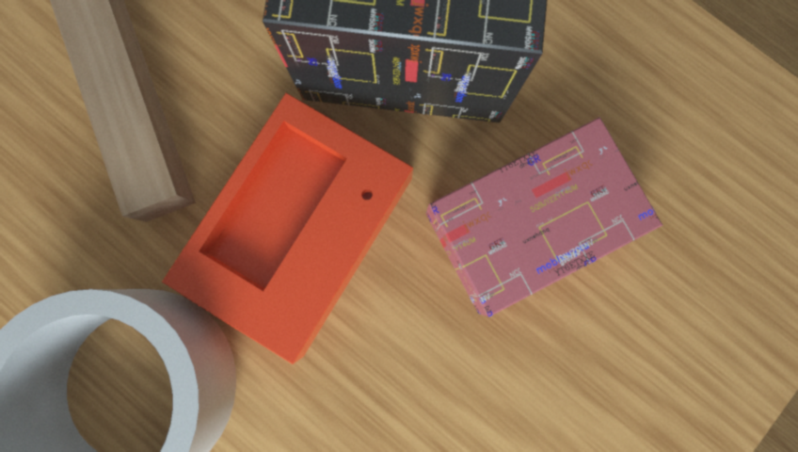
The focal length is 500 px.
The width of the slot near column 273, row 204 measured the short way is 4 cm.
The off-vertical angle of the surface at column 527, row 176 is 90°.
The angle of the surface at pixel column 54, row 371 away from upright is 0°.
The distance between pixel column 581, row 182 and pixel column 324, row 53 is 13 cm.
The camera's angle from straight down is 7°.
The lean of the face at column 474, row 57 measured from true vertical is 0°.
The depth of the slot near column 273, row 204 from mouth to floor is 1 cm.
